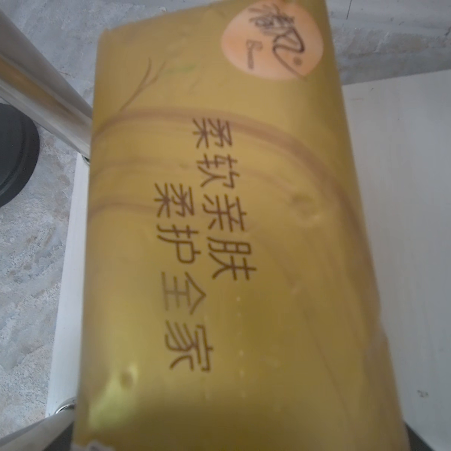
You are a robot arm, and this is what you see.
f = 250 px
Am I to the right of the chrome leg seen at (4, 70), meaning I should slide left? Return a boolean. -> true
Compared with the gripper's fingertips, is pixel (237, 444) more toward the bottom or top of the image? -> bottom
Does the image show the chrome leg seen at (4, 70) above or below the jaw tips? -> above
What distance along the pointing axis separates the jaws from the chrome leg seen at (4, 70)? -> 7 centimetres
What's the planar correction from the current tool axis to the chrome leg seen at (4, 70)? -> left by 11 centimetres, then up by 10 centimetres
